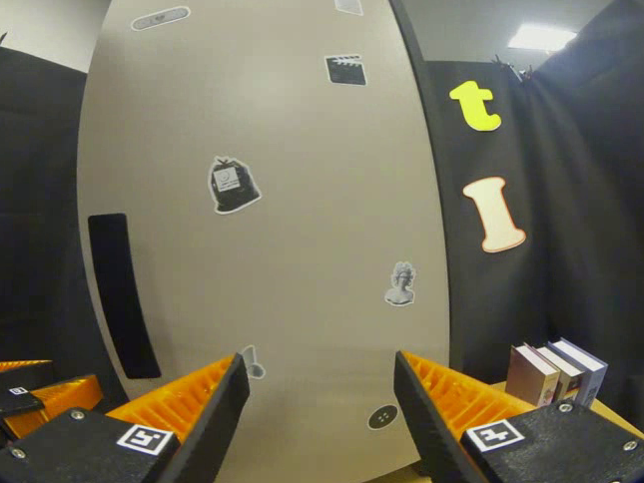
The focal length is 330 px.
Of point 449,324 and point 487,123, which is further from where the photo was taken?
point 487,123

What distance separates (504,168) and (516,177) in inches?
2.37

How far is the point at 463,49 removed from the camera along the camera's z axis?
122.3cm

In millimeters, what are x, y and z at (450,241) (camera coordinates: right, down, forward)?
(142, 3, 332)

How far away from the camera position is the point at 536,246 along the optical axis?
920 mm

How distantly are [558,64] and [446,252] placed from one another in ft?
4.054

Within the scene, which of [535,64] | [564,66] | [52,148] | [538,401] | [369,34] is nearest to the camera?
[369,34]

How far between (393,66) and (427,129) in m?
0.094

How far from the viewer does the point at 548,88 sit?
908 millimetres

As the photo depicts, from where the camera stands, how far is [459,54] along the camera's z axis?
3.982 ft

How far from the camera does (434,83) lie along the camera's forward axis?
1161 millimetres

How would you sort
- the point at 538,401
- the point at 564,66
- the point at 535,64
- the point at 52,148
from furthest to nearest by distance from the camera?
the point at 535,64 > the point at 564,66 > the point at 52,148 > the point at 538,401

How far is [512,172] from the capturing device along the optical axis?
1007mm

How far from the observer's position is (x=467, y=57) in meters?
1.204

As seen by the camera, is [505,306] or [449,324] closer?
[449,324]

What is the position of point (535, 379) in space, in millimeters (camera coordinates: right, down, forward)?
(369, 284, 412)

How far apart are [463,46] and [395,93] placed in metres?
1.474

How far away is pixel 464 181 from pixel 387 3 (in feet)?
2.712

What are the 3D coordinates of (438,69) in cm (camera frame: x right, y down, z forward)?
(54.3, -87.8, 118.4)

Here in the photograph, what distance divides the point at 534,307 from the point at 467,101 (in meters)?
0.961

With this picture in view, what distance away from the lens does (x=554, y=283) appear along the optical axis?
86.1 centimetres

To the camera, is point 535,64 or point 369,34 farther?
point 535,64

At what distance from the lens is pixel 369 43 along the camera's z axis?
296mm
